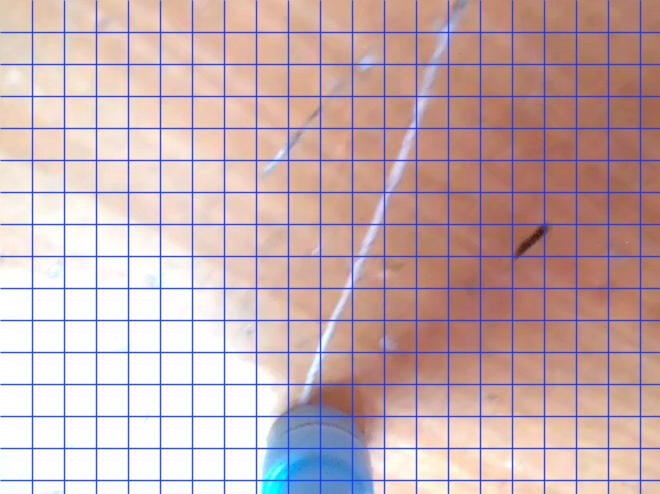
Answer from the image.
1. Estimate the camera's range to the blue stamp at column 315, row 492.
around 90 mm
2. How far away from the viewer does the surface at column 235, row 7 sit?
around 93 mm
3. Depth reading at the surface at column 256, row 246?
around 103 mm
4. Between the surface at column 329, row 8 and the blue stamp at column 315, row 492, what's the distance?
around 90 mm
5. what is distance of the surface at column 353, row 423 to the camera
around 112 mm
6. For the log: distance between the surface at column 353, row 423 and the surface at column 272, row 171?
around 60 mm
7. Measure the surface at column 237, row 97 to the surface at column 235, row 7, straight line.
around 15 mm
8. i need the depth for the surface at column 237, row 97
around 96 mm
